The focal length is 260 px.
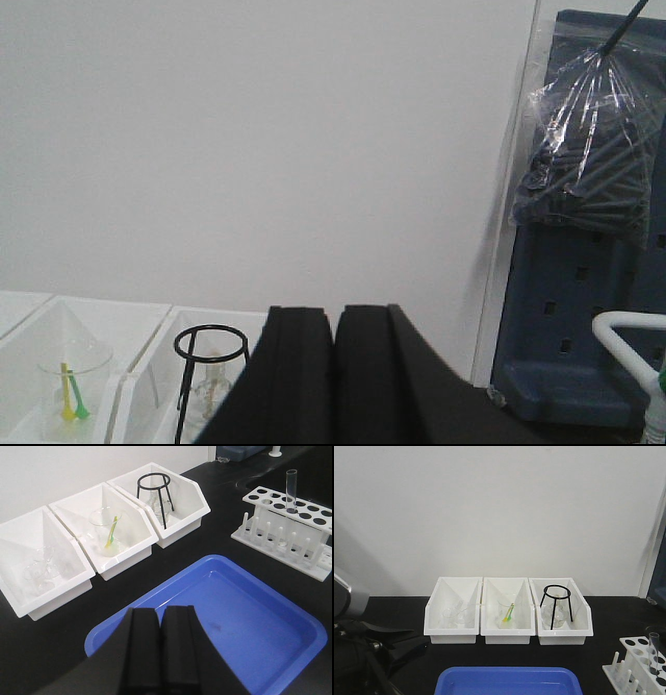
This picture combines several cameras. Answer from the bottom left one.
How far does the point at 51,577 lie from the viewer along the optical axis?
573 millimetres

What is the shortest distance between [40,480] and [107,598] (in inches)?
13.70

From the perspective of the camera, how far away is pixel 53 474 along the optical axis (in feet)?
2.11

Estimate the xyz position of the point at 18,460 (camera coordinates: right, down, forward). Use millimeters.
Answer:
(-327, -230, 584)

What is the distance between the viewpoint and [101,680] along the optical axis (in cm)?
6.8

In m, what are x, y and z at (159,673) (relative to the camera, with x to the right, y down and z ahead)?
(-0.001, 0.034, 0.077)

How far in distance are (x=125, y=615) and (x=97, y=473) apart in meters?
0.68

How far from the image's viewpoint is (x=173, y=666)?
0.08m

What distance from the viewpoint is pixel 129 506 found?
580 millimetres

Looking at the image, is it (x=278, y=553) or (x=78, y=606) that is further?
(x=278, y=553)

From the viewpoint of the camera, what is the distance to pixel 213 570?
0.56 meters

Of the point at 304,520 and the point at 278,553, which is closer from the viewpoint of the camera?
the point at 304,520

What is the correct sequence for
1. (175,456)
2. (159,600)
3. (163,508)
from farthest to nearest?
(175,456)
(163,508)
(159,600)

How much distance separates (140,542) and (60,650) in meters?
0.26

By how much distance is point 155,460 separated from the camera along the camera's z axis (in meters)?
0.81

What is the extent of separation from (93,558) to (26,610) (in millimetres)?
151

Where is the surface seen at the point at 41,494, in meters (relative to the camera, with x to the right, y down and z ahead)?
(-0.307, -0.172, 0.652)

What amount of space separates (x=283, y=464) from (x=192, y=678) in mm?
987

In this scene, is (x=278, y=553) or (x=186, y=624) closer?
(x=186, y=624)

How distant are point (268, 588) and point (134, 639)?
43.3 centimetres

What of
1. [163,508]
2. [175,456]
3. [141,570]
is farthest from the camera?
[175,456]

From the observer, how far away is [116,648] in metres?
0.09

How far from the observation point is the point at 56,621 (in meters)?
0.51
